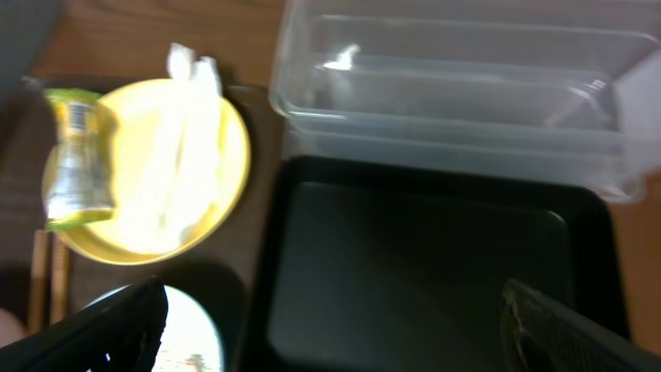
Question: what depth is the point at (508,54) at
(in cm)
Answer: Somewhere near 31.8 cm.

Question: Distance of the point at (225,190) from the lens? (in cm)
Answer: Roughly 30.8 cm from the viewpoint.

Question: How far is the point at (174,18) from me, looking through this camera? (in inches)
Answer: That's 15.9 in.

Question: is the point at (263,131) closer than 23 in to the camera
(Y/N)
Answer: Y

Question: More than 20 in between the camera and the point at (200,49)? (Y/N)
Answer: N

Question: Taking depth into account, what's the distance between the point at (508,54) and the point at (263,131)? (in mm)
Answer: My estimate is 249 mm.

